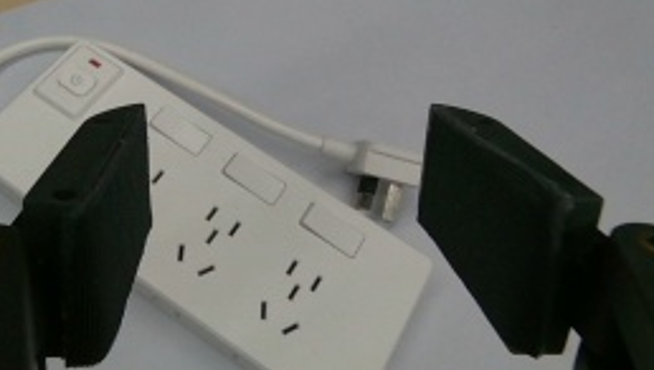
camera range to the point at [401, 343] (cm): 26.5
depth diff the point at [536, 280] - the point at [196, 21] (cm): -23.1
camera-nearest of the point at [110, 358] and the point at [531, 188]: point at [531, 188]
